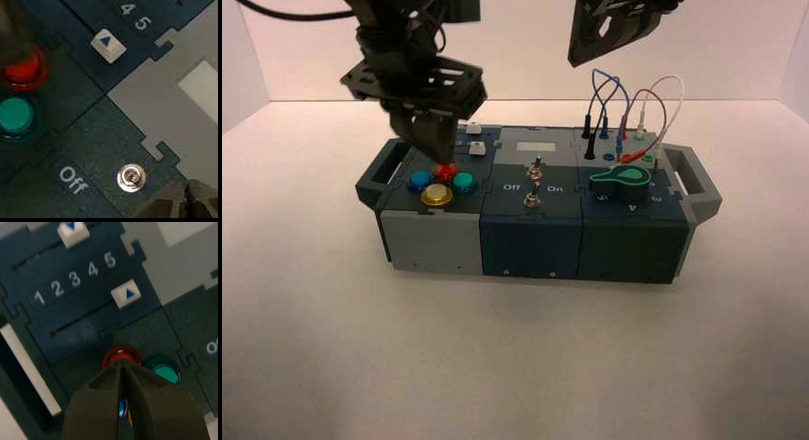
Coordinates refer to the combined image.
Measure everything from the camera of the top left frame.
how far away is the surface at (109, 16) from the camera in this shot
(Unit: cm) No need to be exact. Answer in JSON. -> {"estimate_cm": 30}
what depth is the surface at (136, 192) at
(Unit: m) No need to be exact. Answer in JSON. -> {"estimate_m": 0.27}
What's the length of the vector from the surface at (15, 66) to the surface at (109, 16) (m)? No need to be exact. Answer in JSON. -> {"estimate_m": 0.07}
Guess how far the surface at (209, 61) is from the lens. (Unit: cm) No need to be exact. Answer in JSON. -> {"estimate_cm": 28}
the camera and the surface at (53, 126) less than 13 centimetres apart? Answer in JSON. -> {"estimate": false}
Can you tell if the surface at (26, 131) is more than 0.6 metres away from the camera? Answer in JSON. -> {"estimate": false}
